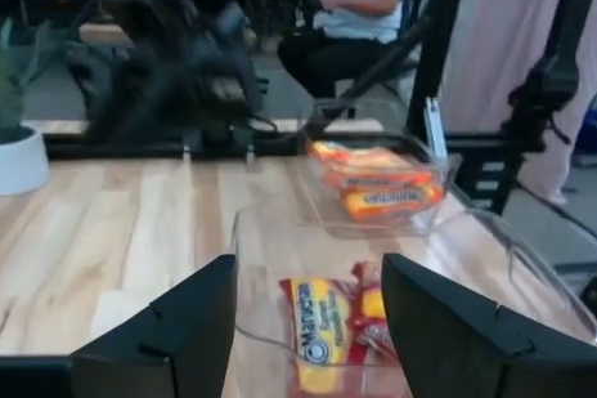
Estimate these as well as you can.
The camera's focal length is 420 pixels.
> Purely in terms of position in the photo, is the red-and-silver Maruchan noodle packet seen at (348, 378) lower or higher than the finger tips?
lower
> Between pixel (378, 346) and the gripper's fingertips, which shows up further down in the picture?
pixel (378, 346)
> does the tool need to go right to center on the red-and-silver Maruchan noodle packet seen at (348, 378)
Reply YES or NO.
YES
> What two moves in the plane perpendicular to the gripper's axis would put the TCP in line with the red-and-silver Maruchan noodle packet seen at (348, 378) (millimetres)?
52 millimetres right, then 193 millimetres down
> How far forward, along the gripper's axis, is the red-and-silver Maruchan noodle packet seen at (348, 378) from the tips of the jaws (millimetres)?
170 millimetres
